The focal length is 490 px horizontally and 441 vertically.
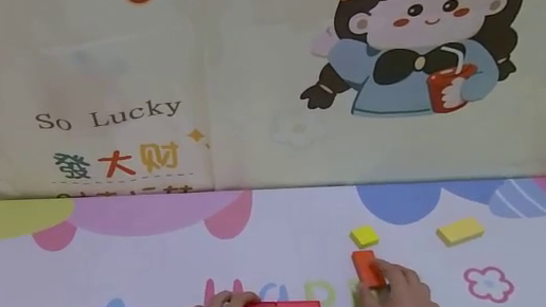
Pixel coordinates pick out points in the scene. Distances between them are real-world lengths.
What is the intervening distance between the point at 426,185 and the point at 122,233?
50.8cm

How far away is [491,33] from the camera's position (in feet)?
2.219

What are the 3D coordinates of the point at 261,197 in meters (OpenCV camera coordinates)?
(-0.020, 0.081, 0.820)

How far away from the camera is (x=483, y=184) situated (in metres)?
0.863

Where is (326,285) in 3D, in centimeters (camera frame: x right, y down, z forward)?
(7.2, 20.4, 70.8)

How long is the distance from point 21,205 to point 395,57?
654 millimetres

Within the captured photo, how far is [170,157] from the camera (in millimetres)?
777

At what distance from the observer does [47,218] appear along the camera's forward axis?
0.773m

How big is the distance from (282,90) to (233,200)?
22.8cm

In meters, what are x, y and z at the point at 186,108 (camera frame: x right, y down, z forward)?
(-0.127, -0.074, 0.709)

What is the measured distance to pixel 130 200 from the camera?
2.678 ft

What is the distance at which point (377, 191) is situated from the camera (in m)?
0.839

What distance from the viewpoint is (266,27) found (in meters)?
0.628

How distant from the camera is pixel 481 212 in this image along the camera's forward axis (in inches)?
31.85

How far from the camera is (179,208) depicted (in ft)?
2.636

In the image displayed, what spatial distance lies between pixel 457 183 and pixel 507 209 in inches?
3.23

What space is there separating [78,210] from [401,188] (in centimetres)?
54.0
